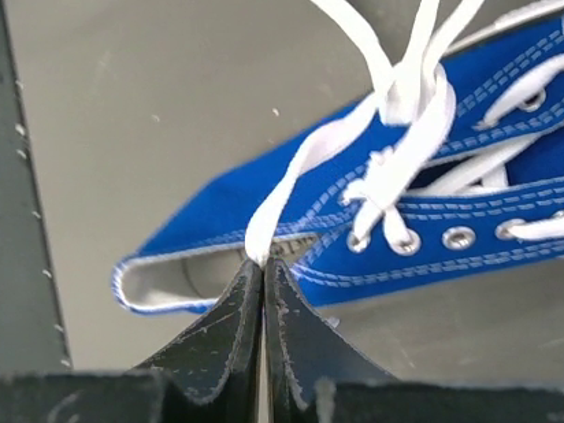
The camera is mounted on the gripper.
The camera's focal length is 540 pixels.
How far is the surface at (326, 63) from me, looking through this camera, in centimeters? -> It's about 24.7 cm away.
Which is nearer in depth, the surface at (296, 390) or the surface at (221, 2)? -> Should be the surface at (296, 390).
Distance of the surface at (203, 118) from the lens, in centimeters? -> 27.8 cm from the camera.
The surface at (160, 271) and the surface at (17, 103): which one is nearer to the camera? -> the surface at (160, 271)
At what distance from the camera does the surface at (132, 295) appear, in centimeters? -> I'd say 20.8 cm.
